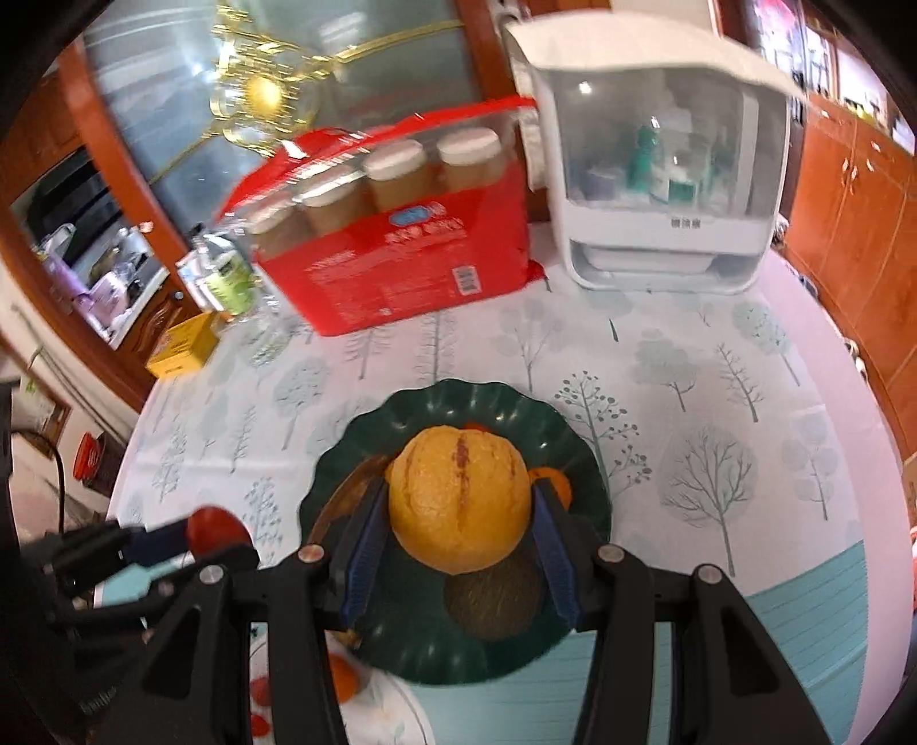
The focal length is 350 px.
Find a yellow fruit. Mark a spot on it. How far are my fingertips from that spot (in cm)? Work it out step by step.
Where the fingertips would meet: pixel (462, 490), depth ≈ 12.9 cm
Yellow fruit: pixel (459, 500), depth ≈ 9.6 cm
Forward = object depth − fingertip depth = 9.6 − 12.9 = -3.3 cm
Right of the fingertips ≈ -0.1 cm
Down from the fingertips ≈ -0.6 cm
Straight-line distance = √(forward² + right² + down²) = √((-3.3)² + (-0.1)² + (-0.6)²) = 3.4 cm
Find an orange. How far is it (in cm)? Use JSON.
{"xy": [345, 678], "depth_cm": 17.8}
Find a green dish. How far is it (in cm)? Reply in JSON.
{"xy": [406, 630], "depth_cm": 20.9}
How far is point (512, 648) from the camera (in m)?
0.18
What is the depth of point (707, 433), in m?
0.24
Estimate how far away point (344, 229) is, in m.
0.28
